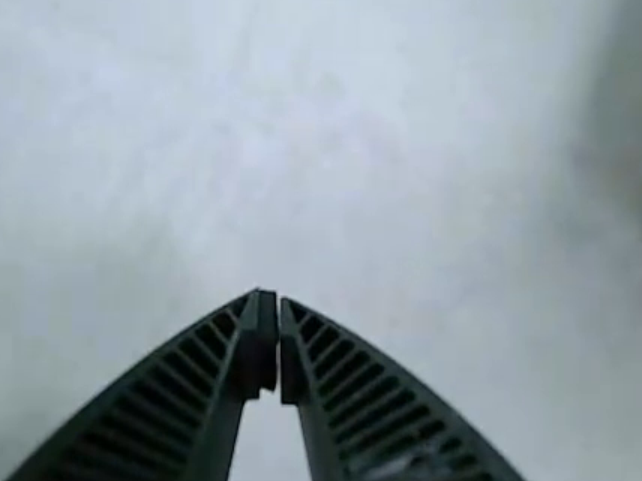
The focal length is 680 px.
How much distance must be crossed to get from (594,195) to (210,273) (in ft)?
0.402

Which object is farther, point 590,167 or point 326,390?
point 590,167

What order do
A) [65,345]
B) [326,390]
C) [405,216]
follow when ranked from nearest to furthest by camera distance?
[326,390]
[65,345]
[405,216]

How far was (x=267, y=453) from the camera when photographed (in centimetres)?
16.7

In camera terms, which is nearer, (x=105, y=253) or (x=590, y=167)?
(x=105, y=253)

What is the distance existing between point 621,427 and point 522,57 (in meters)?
0.125

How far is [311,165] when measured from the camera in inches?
8.00

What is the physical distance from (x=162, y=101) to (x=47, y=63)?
3.7 centimetres

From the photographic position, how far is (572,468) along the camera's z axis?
0.177 m

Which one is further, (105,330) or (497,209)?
(497,209)

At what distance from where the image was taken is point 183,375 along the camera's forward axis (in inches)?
4.34

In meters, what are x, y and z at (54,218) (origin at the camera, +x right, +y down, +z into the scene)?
(-0.073, -0.006, 0.184)

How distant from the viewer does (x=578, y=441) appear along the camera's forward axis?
0.180 meters

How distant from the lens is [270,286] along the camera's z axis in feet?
0.606

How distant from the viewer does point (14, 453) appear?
15.8cm

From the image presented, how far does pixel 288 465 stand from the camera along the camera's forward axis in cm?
16.7

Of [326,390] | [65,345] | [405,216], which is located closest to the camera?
[326,390]

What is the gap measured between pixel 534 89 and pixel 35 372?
177mm

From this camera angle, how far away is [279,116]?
0.209 metres

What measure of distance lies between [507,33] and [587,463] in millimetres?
145

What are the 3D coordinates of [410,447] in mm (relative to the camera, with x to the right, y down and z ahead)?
(12, 27, 91)

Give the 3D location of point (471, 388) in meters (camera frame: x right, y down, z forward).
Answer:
(0.040, 0.039, 0.182)

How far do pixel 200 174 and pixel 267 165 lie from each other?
0.020 metres
